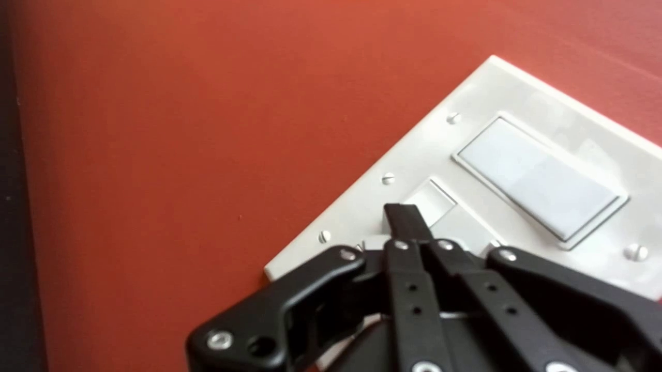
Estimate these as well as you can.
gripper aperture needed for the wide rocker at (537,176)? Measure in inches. 1.3 in
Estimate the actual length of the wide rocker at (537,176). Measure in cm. 6.4 cm
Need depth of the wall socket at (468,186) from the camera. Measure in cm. 17.5 cm
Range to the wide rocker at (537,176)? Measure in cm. 16.3 cm
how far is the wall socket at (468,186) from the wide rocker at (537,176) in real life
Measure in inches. 1.1 in
